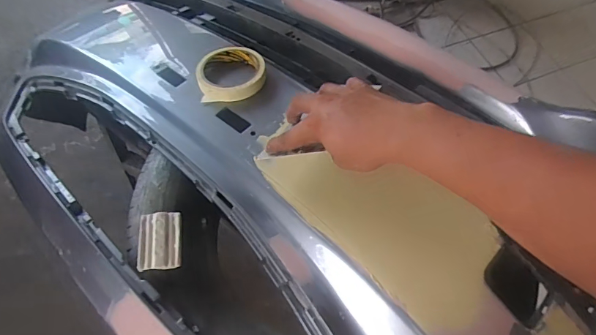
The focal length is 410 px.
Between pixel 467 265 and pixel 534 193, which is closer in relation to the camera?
pixel 534 193

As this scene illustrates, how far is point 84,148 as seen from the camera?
158.2 cm

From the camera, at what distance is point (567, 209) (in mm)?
255

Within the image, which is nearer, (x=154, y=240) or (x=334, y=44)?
(x=154, y=240)

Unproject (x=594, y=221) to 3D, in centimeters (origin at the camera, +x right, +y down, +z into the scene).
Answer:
(17.5, 3.2, 24.4)

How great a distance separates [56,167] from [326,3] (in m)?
1.284

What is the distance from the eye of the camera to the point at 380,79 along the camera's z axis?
2.016 feet

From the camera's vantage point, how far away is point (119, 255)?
1.669 ft

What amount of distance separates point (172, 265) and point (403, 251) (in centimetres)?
26.9

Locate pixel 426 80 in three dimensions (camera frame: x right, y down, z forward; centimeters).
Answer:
(19.9, -13.4, 64.0)

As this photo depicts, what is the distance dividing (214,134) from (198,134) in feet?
0.079

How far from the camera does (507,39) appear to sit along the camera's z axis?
6.735 feet

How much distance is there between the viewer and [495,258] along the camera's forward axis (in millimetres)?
445

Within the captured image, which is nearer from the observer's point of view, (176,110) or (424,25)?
(176,110)

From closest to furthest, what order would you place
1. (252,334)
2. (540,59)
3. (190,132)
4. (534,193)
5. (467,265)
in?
(534,193) → (467,265) → (252,334) → (190,132) → (540,59)

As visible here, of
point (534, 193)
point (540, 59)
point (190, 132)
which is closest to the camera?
point (534, 193)

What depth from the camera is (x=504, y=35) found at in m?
2.069

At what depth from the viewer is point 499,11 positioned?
2.208 meters

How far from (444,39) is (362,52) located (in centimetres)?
149.4

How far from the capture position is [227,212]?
0.496 metres

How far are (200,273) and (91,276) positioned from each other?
0.139m

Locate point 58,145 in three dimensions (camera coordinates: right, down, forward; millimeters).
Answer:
(-896, -81, 1547)

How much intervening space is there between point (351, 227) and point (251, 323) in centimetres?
17.7
